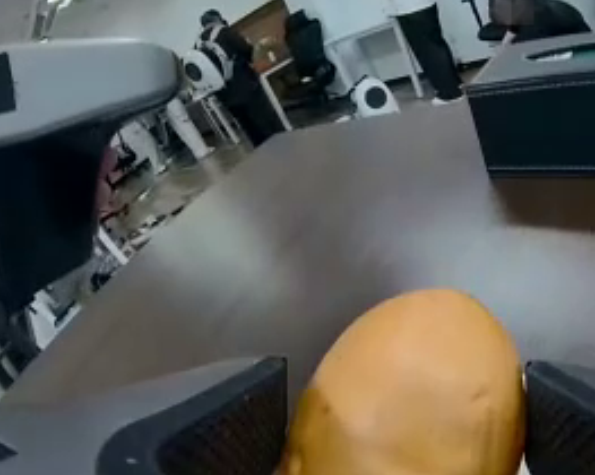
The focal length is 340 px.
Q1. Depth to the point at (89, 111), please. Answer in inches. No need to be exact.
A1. It's 5 inches away.

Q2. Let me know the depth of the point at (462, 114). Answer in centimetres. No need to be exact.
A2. The point at (462, 114) sits about 43 centimetres away.

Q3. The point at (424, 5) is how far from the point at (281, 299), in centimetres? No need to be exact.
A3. Around 273 centimetres.

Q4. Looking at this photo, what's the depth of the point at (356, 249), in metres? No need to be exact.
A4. Approximately 0.32 metres.

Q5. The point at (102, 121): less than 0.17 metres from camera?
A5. yep

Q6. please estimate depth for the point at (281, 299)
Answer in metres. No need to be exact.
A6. That's 0.33 metres.

